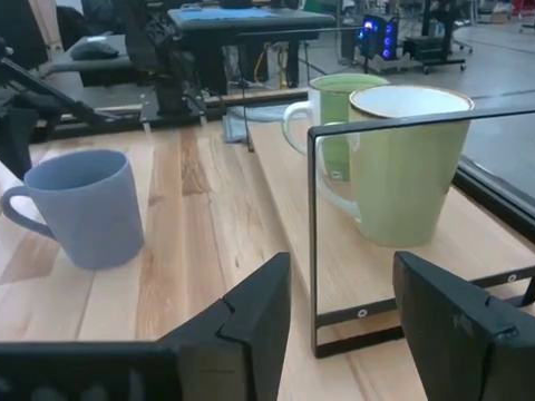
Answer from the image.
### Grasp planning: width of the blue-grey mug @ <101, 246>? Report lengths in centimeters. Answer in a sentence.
The blue-grey mug @ <101, 246> is approximately 11.5cm in width.

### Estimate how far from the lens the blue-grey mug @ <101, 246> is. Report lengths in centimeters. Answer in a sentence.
In camera coordinates, the blue-grey mug @ <101, 246> has a depth of 34.6cm.

